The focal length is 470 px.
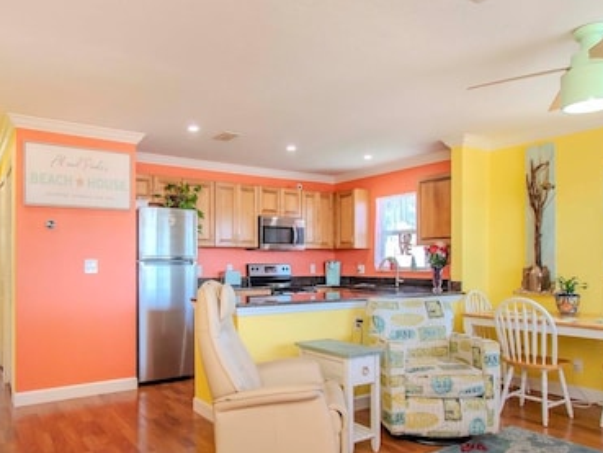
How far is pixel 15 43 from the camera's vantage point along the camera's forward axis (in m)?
2.62

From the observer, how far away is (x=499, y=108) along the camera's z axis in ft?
14.2

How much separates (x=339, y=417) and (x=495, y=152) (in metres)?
3.85

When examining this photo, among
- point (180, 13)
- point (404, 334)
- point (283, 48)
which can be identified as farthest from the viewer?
point (404, 334)

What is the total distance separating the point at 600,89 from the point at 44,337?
14.3 feet

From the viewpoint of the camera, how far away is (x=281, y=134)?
16.1 feet

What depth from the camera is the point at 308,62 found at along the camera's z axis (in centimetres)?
317

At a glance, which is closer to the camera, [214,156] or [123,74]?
[123,74]

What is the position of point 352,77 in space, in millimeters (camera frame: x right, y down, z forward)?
(321, -1023, 3469)

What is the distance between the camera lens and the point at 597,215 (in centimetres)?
469

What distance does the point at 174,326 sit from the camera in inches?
188

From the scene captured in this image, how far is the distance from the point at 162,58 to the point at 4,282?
318 cm

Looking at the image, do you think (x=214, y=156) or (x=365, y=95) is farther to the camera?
(x=214, y=156)

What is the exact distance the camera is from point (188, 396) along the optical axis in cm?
423

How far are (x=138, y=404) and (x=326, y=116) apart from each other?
3057 millimetres

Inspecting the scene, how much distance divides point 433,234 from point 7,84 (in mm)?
4554

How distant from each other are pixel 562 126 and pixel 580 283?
1.46 m

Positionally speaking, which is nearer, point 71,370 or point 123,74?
point 123,74

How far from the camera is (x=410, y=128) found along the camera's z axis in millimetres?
4879

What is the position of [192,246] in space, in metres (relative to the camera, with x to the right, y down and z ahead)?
(-1.20, 0.22, 4.98)

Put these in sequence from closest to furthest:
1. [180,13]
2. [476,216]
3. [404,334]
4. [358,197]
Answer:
[180,13] → [404,334] → [476,216] → [358,197]

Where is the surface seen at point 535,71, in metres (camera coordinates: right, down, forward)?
(1.53, -1.03, 3.54)

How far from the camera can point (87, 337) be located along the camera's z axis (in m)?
4.15
